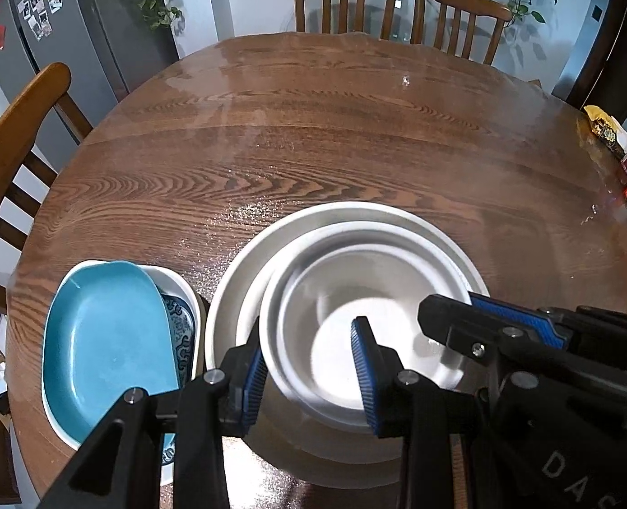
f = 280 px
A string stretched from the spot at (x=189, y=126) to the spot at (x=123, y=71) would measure 948 millimeters.
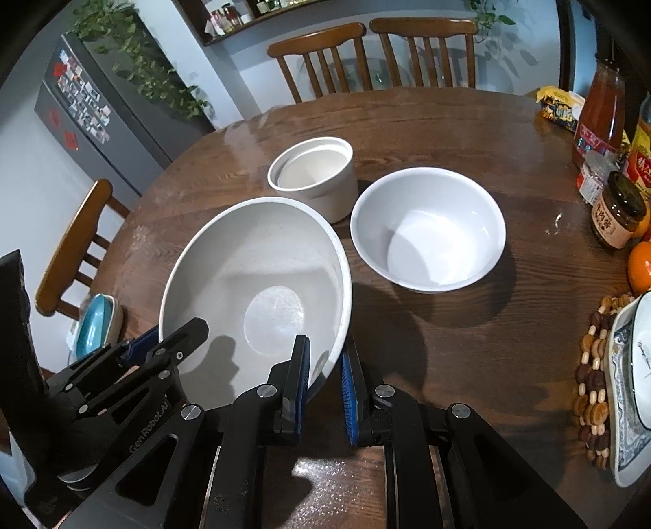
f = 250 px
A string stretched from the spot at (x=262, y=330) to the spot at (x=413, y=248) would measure 142 millimeters.
